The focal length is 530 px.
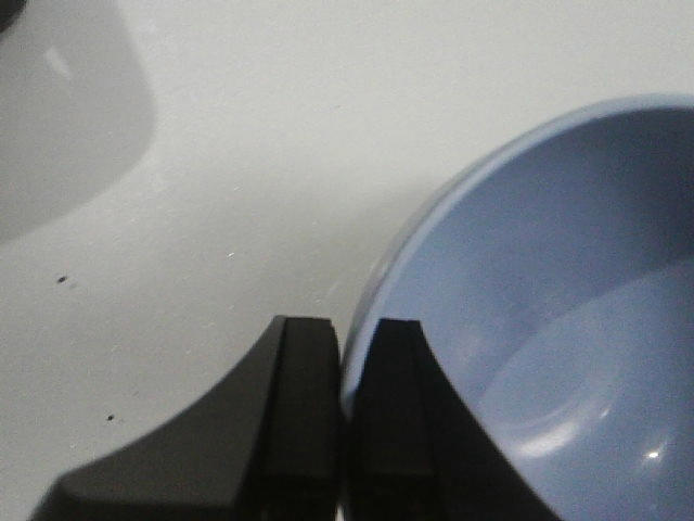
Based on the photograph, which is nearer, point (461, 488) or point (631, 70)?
point (461, 488)

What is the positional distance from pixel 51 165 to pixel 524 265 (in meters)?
0.251

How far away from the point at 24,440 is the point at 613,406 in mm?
265

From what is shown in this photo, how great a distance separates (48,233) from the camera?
0.917 ft

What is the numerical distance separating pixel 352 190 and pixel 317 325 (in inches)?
7.41

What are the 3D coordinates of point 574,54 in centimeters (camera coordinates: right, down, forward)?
(13.3, -10.6, 31.4)

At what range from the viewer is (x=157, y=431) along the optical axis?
0.246 ft

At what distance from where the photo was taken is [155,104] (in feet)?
0.966

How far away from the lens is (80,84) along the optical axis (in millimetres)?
293

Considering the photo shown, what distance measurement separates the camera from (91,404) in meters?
0.270

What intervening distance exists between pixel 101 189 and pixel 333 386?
0.237m

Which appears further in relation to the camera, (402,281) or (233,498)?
(402,281)

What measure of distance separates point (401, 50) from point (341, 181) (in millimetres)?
85

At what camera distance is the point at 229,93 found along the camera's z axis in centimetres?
29.8

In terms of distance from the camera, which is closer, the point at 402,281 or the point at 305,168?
the point at 402,281

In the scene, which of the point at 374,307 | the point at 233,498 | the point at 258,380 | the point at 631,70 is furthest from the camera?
the point at 631,70

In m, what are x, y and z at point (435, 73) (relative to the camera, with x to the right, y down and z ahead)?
(0.050, -0.094, 0.307)

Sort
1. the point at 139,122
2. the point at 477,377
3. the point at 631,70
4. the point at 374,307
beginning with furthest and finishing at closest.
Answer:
the point at 631,70 > the point at 139,122 > the point at 477,377 > the point at 374,307

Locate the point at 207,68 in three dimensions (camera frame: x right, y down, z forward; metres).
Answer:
(-0.078, -0.094, 0.299)

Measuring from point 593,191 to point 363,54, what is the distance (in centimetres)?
19.6

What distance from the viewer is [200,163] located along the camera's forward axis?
0.292m

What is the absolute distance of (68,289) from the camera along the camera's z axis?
276mm

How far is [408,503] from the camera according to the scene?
0.073 metres
